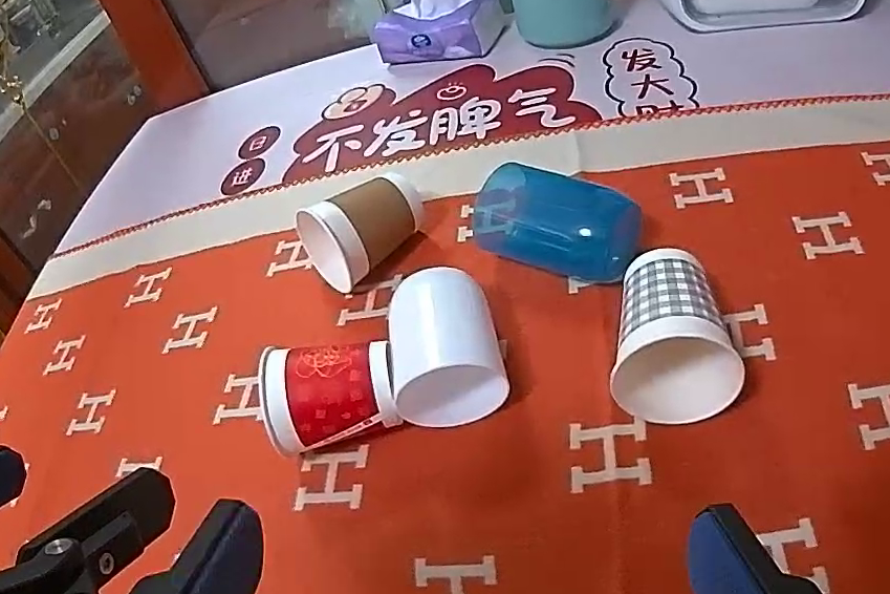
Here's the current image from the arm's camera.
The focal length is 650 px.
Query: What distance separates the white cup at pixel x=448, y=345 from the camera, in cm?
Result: Depth: 37.7 cm.
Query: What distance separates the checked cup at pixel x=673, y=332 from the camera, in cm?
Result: Depth: 32.2 cm.
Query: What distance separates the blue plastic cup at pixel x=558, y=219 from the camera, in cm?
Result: Depth: 42.9 cm.
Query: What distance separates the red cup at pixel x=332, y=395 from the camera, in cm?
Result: Depth: 37.9 cm.
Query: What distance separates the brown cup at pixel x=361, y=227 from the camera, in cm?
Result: Depth: 47.4 cm.
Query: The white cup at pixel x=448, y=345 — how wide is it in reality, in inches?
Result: 2.6 in wide.
